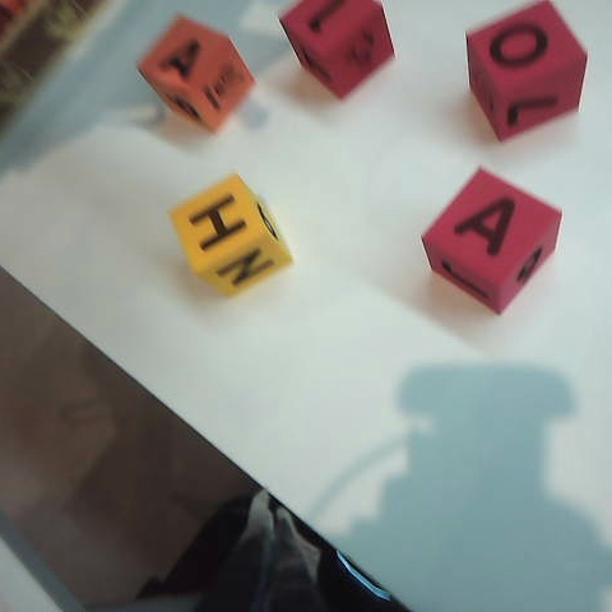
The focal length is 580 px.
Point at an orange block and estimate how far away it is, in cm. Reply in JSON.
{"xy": [194, 66], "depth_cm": 39.2}
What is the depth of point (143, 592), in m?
1.01
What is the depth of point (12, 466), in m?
1.30
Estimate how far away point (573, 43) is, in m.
0.32
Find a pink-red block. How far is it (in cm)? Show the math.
Location: (494, 235)
Endpoints: (455, 283), (528, 194)
Size in pixels = sqrt((528 - 455)^2 + (283 - 194)^2) = 115 px
Real size: about 6.3 cm
Distance from the camera = focal length * real size / size in pixels = 580 * 6.3 / 115 = 31.8 cm
